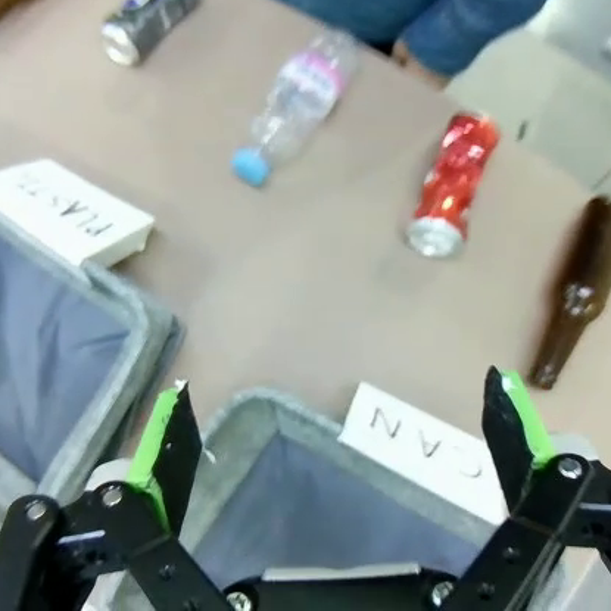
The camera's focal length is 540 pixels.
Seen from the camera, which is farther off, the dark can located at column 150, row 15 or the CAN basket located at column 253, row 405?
The dark can.
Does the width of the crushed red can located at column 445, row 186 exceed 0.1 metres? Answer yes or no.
No.
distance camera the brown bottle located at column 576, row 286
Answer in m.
0.436 metres.
